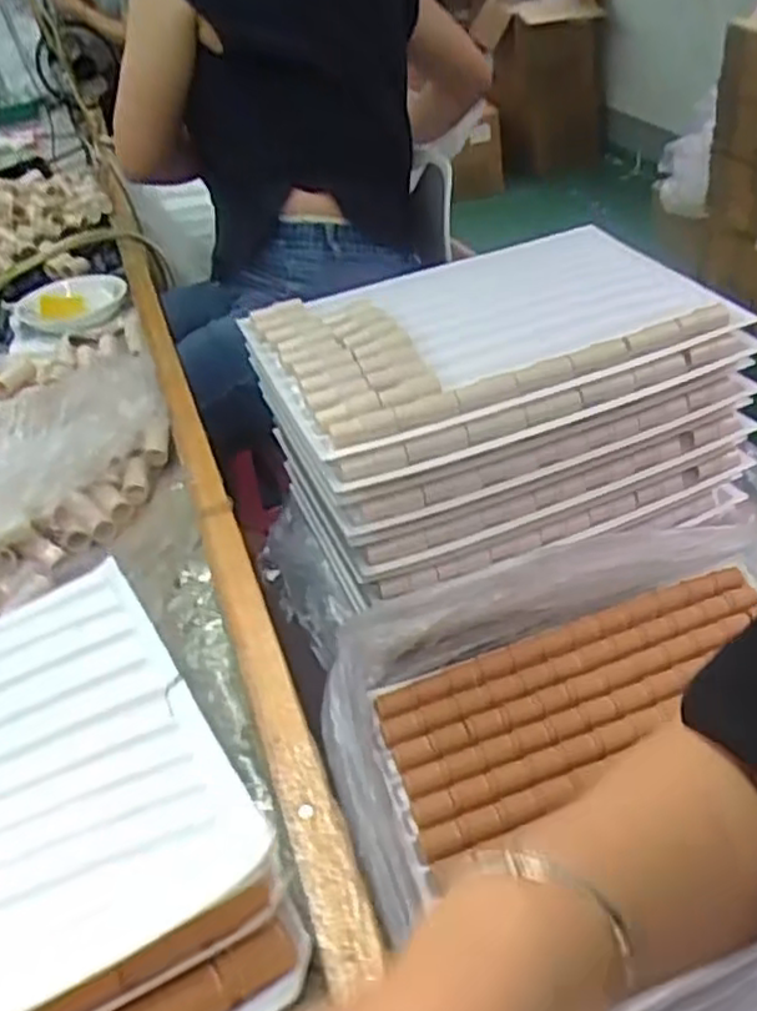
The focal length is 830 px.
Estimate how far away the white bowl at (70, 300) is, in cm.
106.5
